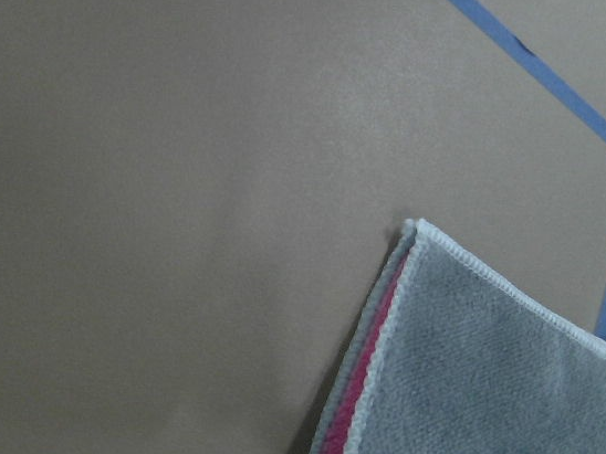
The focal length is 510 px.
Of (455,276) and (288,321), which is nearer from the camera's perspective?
(288,321)

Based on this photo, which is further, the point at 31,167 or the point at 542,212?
the point at 542,212

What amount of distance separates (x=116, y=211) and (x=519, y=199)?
0.164m

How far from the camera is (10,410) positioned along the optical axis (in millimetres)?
134

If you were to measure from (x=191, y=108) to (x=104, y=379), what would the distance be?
0.278ft

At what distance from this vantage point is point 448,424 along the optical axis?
0.186 m

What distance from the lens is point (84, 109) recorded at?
0.148 metres

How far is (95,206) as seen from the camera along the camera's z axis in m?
0.147

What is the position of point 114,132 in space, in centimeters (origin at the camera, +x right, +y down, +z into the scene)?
(-5.5, -2.8, 15.1)

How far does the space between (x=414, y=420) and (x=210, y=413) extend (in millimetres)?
72

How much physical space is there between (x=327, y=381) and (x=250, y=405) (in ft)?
0.093

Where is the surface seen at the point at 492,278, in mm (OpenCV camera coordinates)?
(76, 21, 206)

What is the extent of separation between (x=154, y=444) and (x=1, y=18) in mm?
127

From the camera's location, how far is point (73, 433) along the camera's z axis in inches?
5.49

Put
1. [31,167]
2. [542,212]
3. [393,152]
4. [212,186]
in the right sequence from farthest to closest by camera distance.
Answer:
[542,212], [393,152], [212,186], [31,167]

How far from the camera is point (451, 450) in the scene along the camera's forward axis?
0.186 m

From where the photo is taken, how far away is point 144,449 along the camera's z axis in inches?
5.79

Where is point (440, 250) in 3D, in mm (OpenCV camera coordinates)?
(53, 9, 196)

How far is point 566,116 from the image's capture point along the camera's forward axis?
23.9 cm

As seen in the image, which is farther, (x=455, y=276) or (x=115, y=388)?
(x=455, y=276)

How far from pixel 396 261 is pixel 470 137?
2.55 inches

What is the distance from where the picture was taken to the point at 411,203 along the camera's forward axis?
19.6cm

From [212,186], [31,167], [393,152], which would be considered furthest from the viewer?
[393,152]
